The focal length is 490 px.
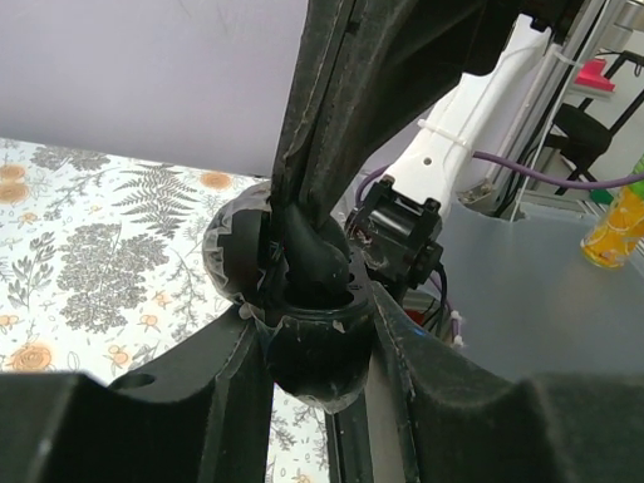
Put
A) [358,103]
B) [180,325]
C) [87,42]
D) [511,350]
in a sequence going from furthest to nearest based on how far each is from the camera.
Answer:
[87,42]
[511,350]
[180,325]
[358,103]

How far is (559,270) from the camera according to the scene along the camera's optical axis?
0.69 metres

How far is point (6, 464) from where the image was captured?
31 millimetres

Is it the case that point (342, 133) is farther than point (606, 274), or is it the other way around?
point (606, 274)

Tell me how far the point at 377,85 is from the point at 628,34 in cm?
67.8

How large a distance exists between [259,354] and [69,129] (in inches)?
26.82

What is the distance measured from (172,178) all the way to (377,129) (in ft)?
1.83

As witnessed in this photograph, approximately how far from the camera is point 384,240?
16.81 inches

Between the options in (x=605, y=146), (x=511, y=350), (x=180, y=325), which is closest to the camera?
(x=180, y=325)

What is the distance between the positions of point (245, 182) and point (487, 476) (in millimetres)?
651

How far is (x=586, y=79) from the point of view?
1264 millimetres

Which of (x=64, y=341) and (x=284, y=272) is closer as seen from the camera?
(x=284, y=272)

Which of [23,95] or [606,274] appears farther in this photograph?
[606,274]

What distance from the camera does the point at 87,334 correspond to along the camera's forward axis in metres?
0.43

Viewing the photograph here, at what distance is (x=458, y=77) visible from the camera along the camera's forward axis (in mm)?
146

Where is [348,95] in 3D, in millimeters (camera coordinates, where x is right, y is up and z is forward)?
(5, 30, 100)

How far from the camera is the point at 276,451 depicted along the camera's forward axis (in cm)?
38.7

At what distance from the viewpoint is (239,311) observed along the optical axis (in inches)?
4.41

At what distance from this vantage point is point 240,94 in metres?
0.66

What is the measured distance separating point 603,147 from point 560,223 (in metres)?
1.02

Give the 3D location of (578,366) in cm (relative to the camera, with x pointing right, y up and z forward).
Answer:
(28.5, -13.9, 54.5)

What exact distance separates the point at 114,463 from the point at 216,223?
68mm

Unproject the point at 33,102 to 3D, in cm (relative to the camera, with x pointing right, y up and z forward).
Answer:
(-38.0, 18.3, 63.9)
